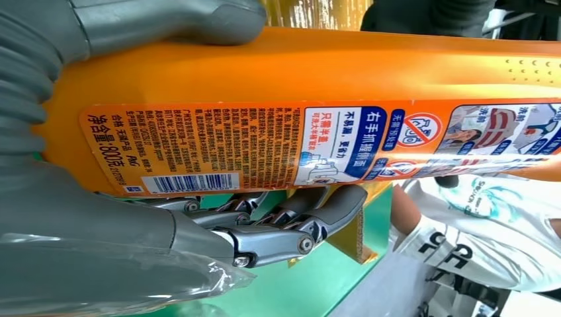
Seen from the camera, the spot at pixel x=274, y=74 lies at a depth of 104 millimeters.
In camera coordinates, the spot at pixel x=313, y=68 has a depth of 106 millimeters.
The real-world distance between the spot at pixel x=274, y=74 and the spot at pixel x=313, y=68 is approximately 15 millimeters.
